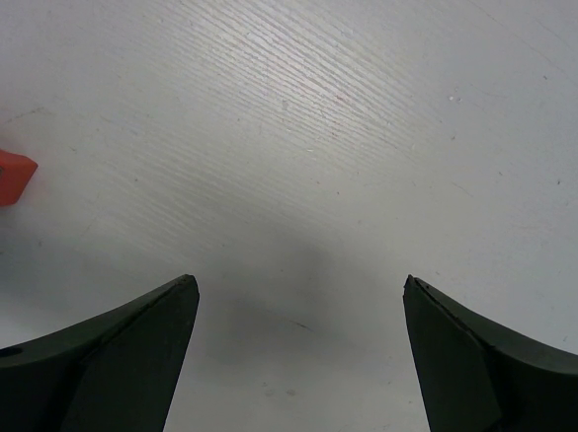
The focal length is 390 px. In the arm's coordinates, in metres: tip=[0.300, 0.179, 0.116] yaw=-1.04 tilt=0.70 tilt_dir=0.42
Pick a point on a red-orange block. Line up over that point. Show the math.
Red-orange block: pixel (18, 168)
Going straight down, the gripper lands at: (291, 237)
Gap right in the picture ≈ -0.151 m
Gap up in the picture ≈ 0.043 m
Picture right, in the arm's axes = (cos(yaw), sin(yaw)) = (cos(-1.04), sin(-1.04)) = (0.506, -0.862)
Picture up, in the arm's axes = (-sin(yaw), cos(yaw)) = (0.862, 0.506)
Move = gap right × picture right + gap up × picture up = -0.151 × (0.506, -0.862) + 0.043 × (0.862, 0.506) = (-0.039, 0.152) m
Goal = tip + move = (0.300, 0.179) + (-0.039, 0.152) = (0.261, 0.331) m
Distance to move = √((-0.039)² + 0.152²) = 0.157 m
Lined up before the move (within 0.02 m)? 0.157 ≥ 0.02, so no
